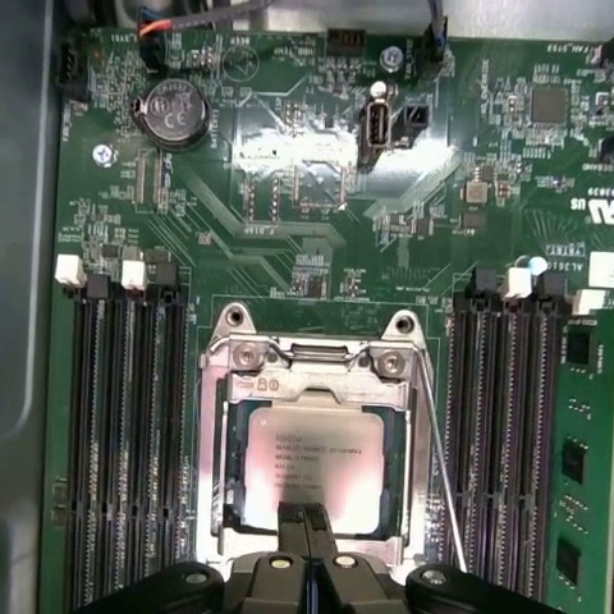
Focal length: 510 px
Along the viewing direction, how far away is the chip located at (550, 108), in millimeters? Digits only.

165

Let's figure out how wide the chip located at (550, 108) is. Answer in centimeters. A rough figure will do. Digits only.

1

